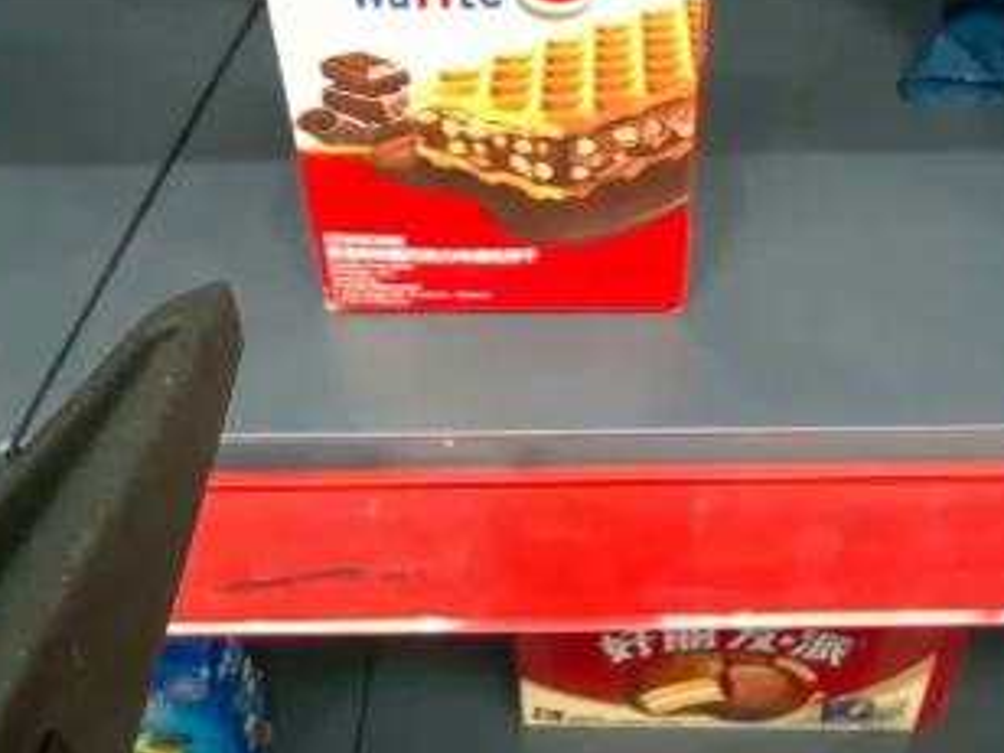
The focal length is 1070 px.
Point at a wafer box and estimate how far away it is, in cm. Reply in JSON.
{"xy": [484, 30], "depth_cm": 25.9}
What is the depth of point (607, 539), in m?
0.262
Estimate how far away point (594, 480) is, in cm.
25.7
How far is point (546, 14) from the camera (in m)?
0.259
